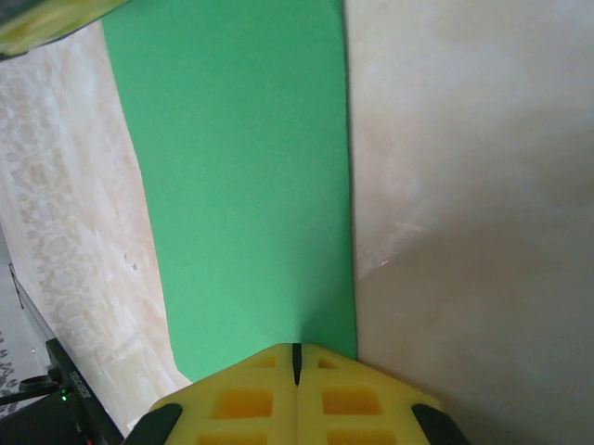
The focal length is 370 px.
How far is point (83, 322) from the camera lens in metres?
0.28

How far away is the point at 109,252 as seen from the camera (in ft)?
0.61

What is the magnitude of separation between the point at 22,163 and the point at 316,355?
306 millimetres

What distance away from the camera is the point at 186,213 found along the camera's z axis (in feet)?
0.39

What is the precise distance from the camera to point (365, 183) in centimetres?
6.9

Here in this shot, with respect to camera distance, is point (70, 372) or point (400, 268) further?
point (70, 372)

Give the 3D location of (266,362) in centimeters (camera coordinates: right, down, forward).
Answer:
(-0.7, 3.0, 8.1)

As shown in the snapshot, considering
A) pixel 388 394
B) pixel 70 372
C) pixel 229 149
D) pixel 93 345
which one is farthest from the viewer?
pixel 70 372

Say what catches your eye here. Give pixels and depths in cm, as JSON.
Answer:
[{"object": "sheet", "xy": [246, 185], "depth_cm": 9.3}]

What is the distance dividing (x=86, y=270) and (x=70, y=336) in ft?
0.50

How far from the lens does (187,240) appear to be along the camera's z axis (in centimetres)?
12.3

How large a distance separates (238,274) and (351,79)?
6.4 centimetres

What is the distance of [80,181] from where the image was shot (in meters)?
0.19

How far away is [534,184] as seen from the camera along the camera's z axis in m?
0.05

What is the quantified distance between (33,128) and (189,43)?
196mm

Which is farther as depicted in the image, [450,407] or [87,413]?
[87,413]

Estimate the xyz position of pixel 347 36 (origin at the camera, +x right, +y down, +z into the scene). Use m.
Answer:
(0.009, -0.033, 0.063)

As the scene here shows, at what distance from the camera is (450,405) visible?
6.8cm
